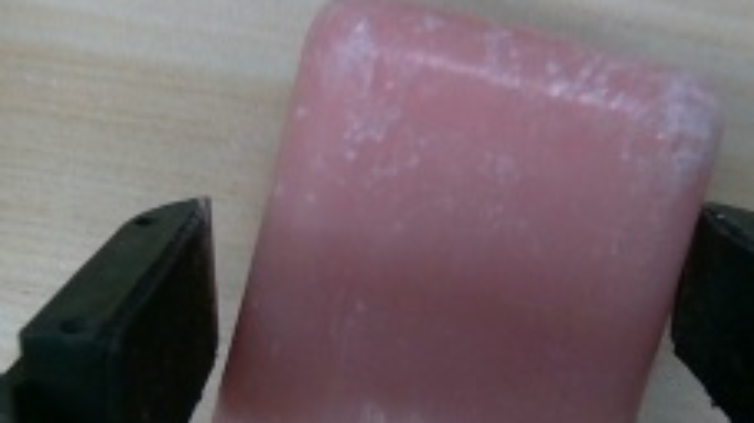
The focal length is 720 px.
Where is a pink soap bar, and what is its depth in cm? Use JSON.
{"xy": [497, 156], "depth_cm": 7.8}
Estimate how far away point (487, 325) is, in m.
0.07
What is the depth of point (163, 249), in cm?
8.0
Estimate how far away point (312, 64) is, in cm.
8.0
